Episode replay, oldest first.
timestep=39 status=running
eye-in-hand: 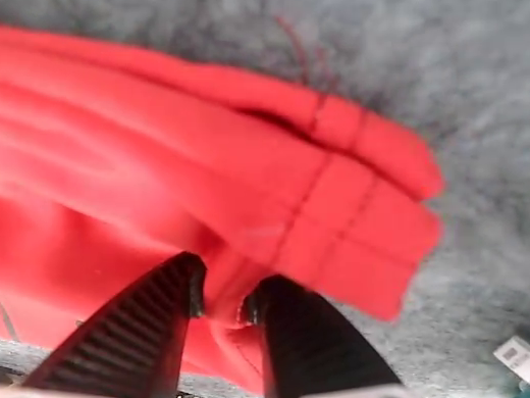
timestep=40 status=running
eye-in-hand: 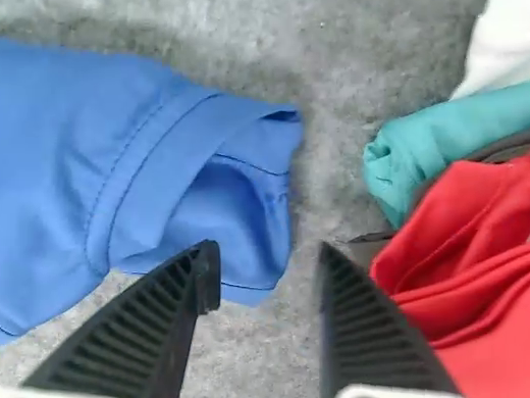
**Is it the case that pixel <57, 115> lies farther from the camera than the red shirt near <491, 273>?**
Yes.

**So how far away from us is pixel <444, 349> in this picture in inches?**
About 5.1in.

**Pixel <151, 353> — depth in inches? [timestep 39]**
About 3.5in.

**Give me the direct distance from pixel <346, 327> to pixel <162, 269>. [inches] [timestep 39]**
About 1.7in.

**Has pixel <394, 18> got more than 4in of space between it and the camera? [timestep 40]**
Yes.

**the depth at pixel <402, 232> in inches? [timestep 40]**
About 5.9in.

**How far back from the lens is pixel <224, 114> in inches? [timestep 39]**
About 3.1in.

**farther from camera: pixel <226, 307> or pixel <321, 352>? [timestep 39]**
Pixel <226, 307>.

